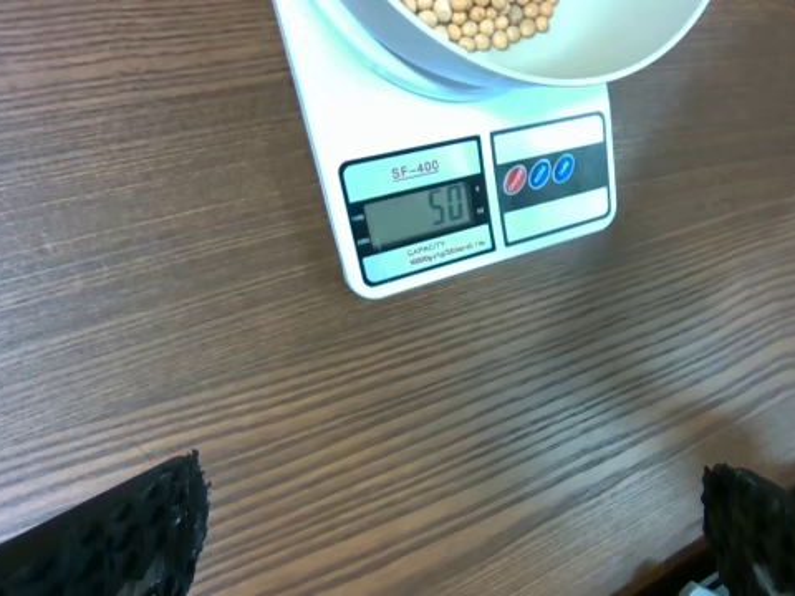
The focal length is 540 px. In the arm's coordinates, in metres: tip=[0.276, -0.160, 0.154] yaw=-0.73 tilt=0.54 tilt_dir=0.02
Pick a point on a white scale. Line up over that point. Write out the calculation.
White scale: at (464, 171)
Going straight down, the gripper lands at: (319, 337)
Error right in the image ≈ 0.063 m
Error up in the image ≈ 0.078 m
Image right, in the arm's axes = (cos(yaw), sin(yaw)) = (cos(-0.73), sin(-0.73)) = (0.745, -0.667)
Image up, in the arm's axes = (-sin(yaw), cos(yaw)) = (0.667, 0.745)
Move = error right × image right + error up × image up = 0.063 × (0.745, -0.667) + 0.078 × (0.667, 0.745) = (0.099, 0.016) m
Goal = tip + move = (0.276, -0.160) + (0.099, 0.016) = (0.375, -0.144) m
Length of the move = √(0.099² + 0.016²) = 0.100 m
Lined up already (within 0.02 m)? 0.100 ≥ 0.02, so no
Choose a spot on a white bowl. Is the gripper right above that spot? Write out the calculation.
White bowl: at (608, 35)
Going straight down, the gripper lands at: (319, 337)
Error right in the image ≈ 0.102 m
Error up in the image ≈ 0.127 m
Image right, in the arm's axes = (cos(yaw), sin(yaw)) = (cos(-0.73), sin(-0.73)) = (0.745, -0.667)
Image up, in the arm's axes = (-sin(yaw), cos(yaw)) = (0.667, 0.745)
Move = error right × image right + error up × image up = 0.102 × (0.745, -0.667) + 0.127 × (0.667, 0.745) = (0.161, 0.027) m
Goal = tip + move = (0.276, -0.160) + (0.161, 0.027) = (0.437, -0.133) m
Length of the move = √(0.161² + 0.027²) = 0.163 m
Lined up (within 0.02 m)? 0.163 ≥ 0.02, so no
